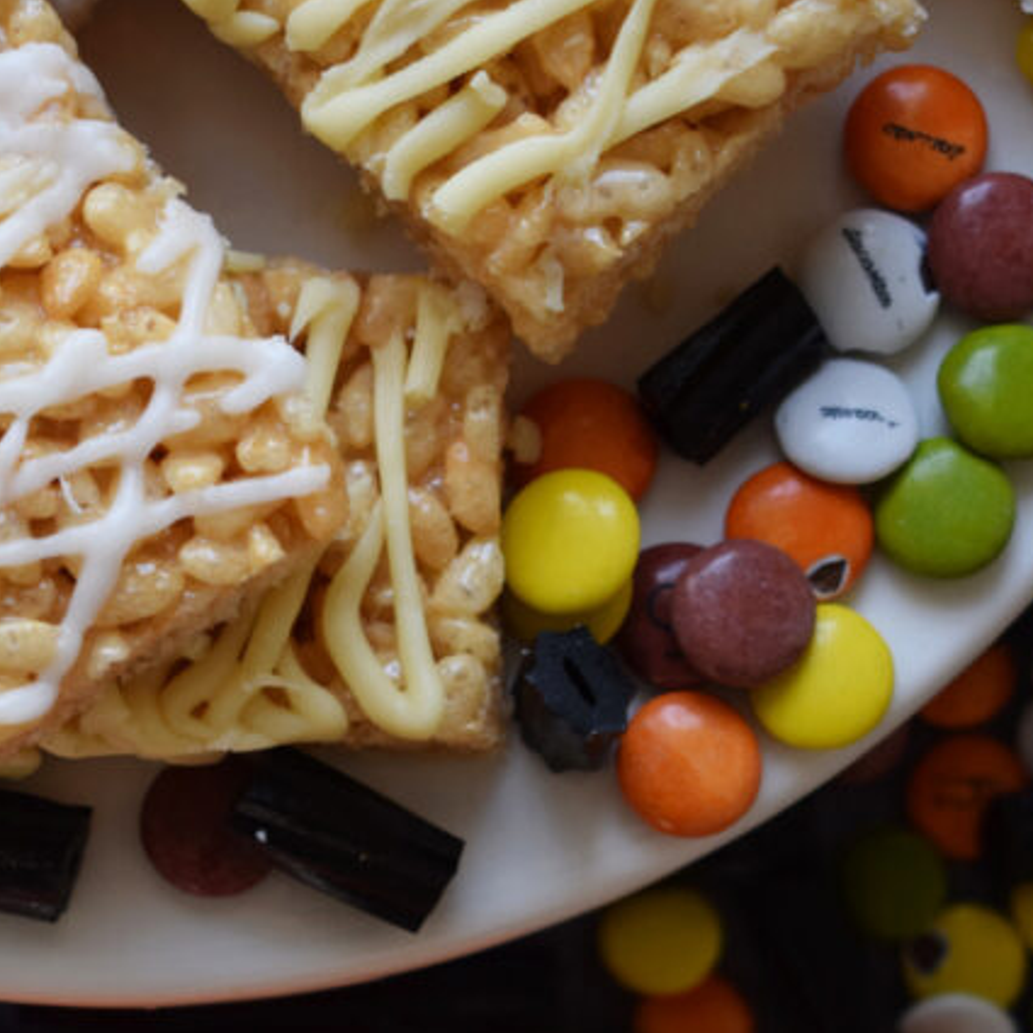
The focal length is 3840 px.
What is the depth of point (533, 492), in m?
0.370
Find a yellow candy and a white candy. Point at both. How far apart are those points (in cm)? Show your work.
Yellow candy: pixel (569, 543), depth ≈ 36.7 cm
White candy: pixel (847, 424), depth ≈ 37.2 cm
Gap across the image ≈ 3.0 cm
Depth gap = 37.2 − 36.7 = 0.5 cm
Straight-line distance = √(gap across the image² + depth gap²) = √(3.0² + 0.5²) = 3.0 cm
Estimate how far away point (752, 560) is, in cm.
36.6
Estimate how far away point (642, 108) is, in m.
0.351
